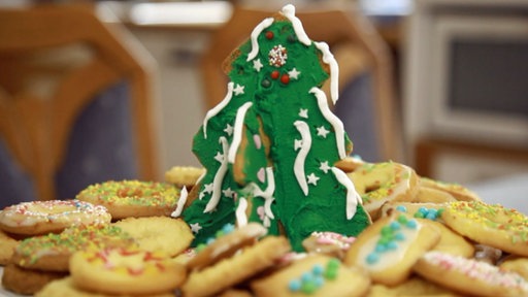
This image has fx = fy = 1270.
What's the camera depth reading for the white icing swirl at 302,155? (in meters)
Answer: Approx. 0.708 meters.
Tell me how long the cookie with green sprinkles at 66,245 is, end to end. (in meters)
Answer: Approx. 0.062 meters.
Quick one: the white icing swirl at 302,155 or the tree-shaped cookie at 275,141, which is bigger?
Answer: The tree-shaped cookie.
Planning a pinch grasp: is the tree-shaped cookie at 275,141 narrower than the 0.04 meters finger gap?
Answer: No.
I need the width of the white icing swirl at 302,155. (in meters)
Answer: Approx. 0.006 meters.
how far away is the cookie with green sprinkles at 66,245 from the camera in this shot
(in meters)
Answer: Approx. 0.667 meters.
